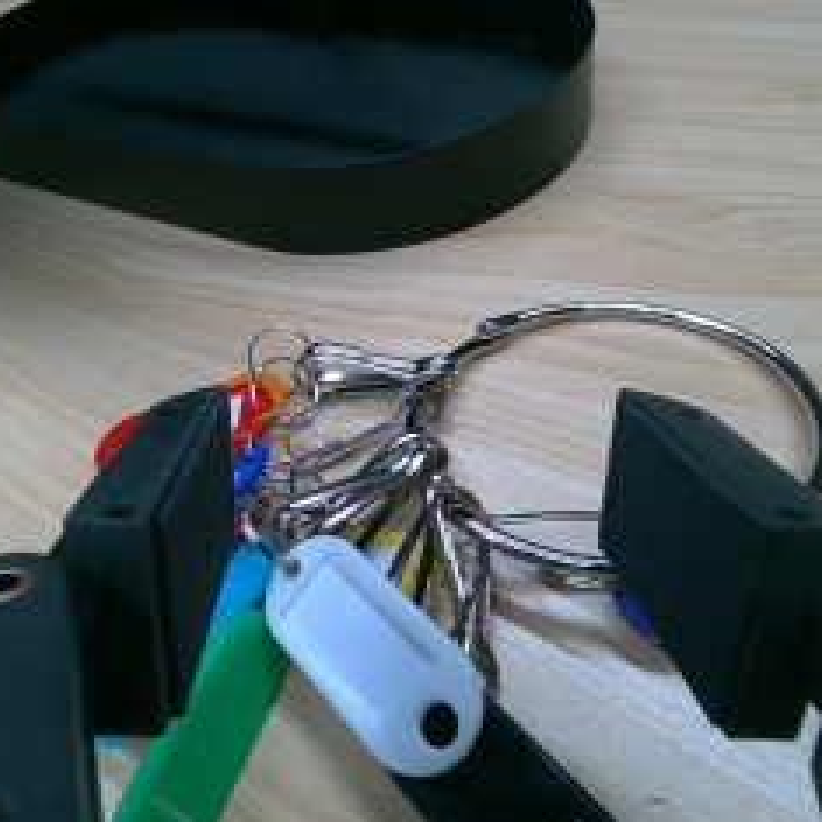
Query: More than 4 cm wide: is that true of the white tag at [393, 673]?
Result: No.
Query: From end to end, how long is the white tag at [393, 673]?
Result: About 4 cm.
